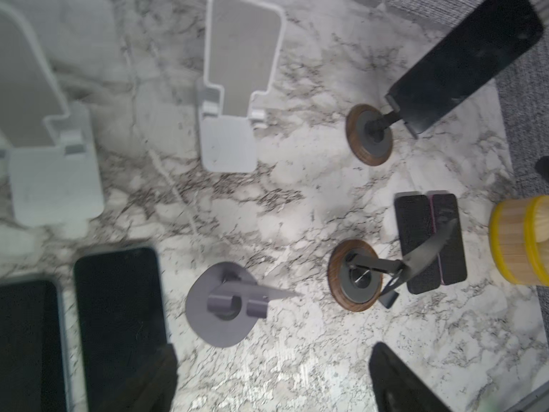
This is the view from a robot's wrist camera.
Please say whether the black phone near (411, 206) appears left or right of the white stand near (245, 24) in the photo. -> Right
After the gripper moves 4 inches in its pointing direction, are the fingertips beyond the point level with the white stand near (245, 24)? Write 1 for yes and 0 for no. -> 0
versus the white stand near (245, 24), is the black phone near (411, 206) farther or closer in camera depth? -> Farther
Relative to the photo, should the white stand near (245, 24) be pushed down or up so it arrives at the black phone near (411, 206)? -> Down
